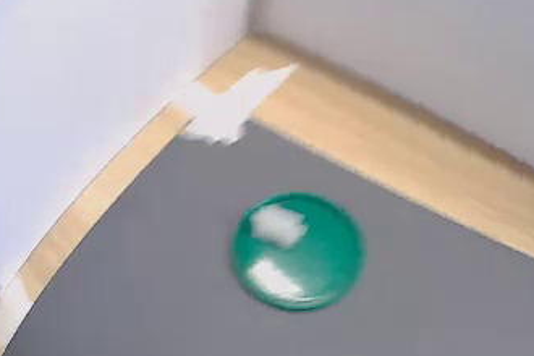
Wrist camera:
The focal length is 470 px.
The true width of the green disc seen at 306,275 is 8.5 centimeters.
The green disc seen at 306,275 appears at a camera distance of 28.7 centimeters.
